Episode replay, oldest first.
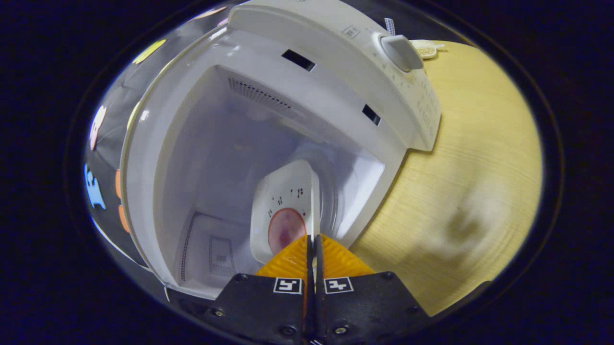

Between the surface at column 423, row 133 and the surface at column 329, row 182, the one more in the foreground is the surface at column 423, row 133.
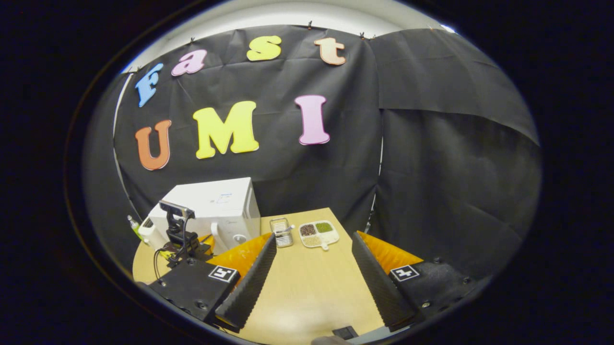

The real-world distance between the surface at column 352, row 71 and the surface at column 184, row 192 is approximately 1161 millimetres.
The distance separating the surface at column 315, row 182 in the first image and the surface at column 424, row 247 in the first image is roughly 147 millimetres.
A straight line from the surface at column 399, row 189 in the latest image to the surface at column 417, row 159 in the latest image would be 247 millimetres long.
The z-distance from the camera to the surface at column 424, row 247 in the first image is 109 millimetres.
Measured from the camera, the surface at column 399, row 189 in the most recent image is 797 millimetres away.
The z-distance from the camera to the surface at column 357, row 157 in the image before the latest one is 175 millimetres.
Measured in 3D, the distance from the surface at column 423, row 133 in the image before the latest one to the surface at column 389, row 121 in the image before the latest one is 40 millimetres.
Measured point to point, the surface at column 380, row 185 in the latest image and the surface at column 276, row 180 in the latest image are 692 millimetres apart.
